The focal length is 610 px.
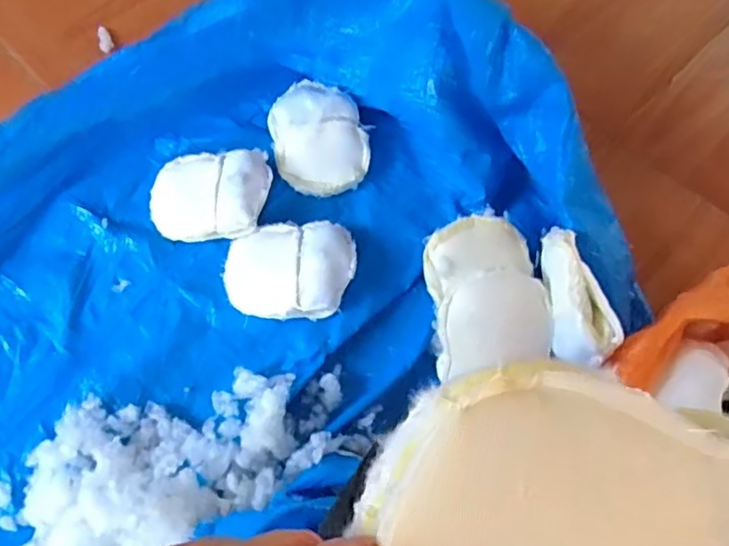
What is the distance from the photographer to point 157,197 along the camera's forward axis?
903 millimetres

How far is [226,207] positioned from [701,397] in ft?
2.11

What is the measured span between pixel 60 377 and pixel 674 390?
30.67 inches

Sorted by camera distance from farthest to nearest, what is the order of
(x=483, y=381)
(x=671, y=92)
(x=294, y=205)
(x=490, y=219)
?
(x=671, y=92) > (x=294, y=205) > (x=490, y=219) > (x=483, y=381)

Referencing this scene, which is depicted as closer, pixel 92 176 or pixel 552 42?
pixel 92 176

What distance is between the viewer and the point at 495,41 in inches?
32.48

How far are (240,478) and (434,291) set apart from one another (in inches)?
13.27

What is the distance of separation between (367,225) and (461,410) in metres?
0.72

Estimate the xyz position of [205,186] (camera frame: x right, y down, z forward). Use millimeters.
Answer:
(-233, -127, 883)

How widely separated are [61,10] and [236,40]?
0.45 m

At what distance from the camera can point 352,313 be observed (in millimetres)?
854

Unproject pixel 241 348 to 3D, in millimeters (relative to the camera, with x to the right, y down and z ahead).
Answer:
(-170, 104, 838)

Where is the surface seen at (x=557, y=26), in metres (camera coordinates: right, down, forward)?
(0.351, -0.451, 1.152)

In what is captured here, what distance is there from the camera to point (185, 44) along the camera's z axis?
894 millimetres

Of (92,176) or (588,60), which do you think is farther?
(588,60)

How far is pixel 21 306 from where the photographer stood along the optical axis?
2.816ft

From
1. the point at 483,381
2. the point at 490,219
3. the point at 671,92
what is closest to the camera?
the point at 483,381

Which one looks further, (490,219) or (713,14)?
(713,14)

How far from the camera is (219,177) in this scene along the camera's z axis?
87.7 centimetres

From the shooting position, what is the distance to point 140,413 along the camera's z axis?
0.78 meters

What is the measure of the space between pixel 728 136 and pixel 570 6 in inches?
14.42

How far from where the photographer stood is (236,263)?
2.839ft

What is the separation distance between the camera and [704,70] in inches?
43.59
